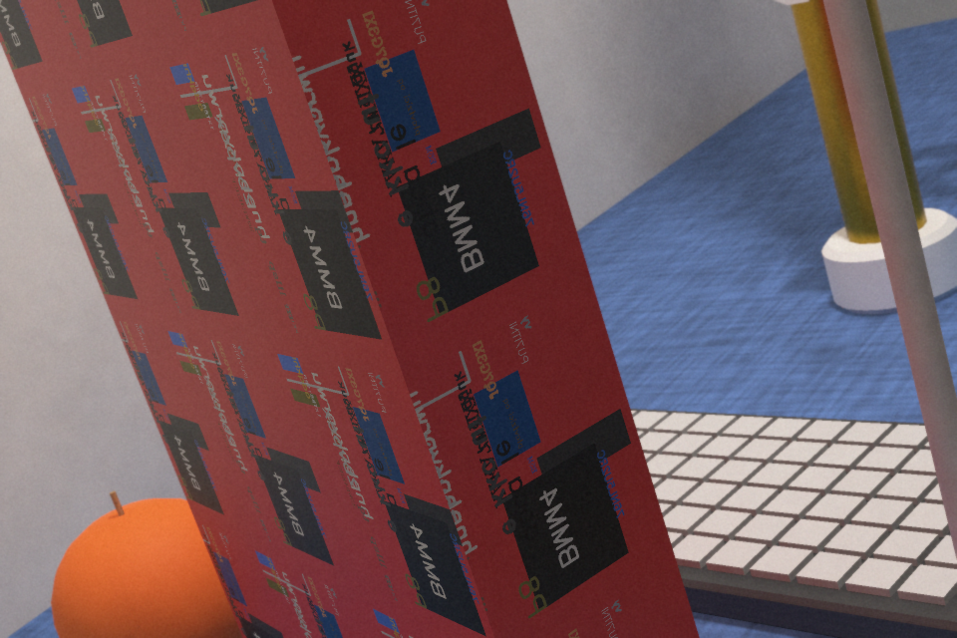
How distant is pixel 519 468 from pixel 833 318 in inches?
17.84

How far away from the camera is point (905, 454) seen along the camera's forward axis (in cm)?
53.5

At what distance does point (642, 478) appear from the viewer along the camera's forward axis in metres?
0.346

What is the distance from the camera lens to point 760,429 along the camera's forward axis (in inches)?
23.52

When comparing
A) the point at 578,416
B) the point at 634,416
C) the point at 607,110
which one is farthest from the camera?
the point at 607,110

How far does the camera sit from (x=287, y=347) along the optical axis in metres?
0.353

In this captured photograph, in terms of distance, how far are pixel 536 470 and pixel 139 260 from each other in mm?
155

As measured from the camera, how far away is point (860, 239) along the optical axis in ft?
2.389

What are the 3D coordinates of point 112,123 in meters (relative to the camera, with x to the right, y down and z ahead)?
(-0.101, -0.054, 0.388)

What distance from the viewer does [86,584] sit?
54.2 cm

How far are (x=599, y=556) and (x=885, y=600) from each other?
0.503 feet

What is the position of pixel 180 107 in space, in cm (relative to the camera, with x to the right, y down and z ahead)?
(-7.3, -5.2, 34.4)

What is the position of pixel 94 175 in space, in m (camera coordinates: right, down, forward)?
(-0.115, -0.043, 0.419)

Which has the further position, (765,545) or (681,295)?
(681,295)

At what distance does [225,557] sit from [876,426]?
0.868 ft

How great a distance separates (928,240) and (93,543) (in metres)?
0.430

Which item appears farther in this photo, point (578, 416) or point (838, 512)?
point (838, 512)

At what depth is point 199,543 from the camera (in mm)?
553

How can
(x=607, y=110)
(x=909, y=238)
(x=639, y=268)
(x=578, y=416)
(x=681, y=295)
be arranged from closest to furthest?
1. (x=578, y=416)
2. (x=909, y=238)
3. (x=681, y=295)
4. (x=639, y=268)
5. (x=607, y=110)

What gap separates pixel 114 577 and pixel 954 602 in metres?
0.306

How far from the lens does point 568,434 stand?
33.3cm

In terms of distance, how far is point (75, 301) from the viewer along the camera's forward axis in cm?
72.5

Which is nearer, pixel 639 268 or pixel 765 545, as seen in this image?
pixel 765 545
